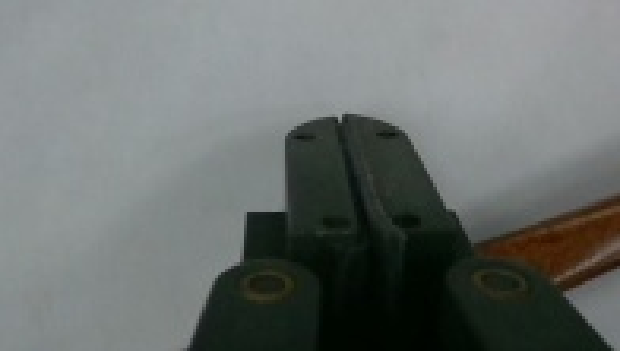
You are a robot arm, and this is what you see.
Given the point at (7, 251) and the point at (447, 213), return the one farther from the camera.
point at (7, 251)

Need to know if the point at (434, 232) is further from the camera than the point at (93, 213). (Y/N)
N

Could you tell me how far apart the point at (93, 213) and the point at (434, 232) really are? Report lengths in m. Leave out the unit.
0.062

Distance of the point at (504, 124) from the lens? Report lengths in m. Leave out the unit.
0.112

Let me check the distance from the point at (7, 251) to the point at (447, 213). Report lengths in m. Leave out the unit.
0.074

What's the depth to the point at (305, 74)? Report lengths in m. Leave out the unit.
0.112

